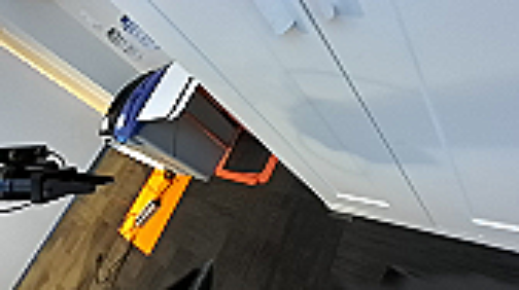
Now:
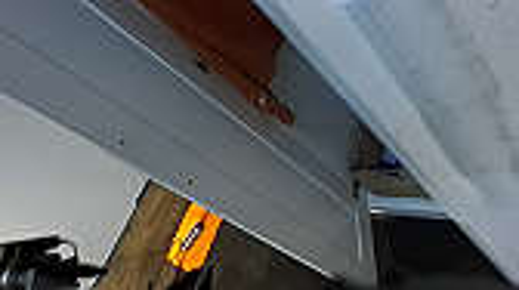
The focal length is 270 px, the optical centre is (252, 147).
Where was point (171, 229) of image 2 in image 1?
[127, 202]
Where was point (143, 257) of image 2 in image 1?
[96, 228]
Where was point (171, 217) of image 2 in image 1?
[128, 188]
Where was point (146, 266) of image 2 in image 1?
[98, 238]
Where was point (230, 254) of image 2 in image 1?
[185, 235]
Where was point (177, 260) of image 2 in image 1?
[130, 235]
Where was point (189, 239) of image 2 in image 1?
[146, 214]
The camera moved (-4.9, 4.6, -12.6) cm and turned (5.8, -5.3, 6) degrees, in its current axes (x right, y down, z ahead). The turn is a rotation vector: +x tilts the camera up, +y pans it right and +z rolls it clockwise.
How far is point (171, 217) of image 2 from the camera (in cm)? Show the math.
Match in image 1: (128, 188)
Lens distortion: small
Corrected for the turn = (128, 188) rotated by (-5.8, 5.3, -6) degrees = (161, 226)
Disparity in x = 161 - 171 = -10 px
Pixels from centre = 161 - 252 = -91 px
Depth = (focal length × move right - pixels from centre × move ahead) / disparity = (270 × (-4.9) - (-91) × (-12.6)) / (-10) = (-1323 - 1146.6) / (-10) = -2469.6 / (-10) = 247.0 cm
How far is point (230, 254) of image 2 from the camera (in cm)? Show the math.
Match in image 1: (185, 235)
Lens distortion: small
Corrected for the turn = (185, 235) rotated by (-5.8, 5.3, -6) degrees = (220, 270)
Disparity in y = 270 - 254 = 16 px
Pixels from centre = 270 - 147 = 123 px
Depth = (focal length × move down - pixels from centre × move ahead) / disparity = (270 × 4.6 - 123 × (-12.6)) / 16 = (1242 - (-1549.8)) / 16 = 2791.8 / 16 = 174.5 cm
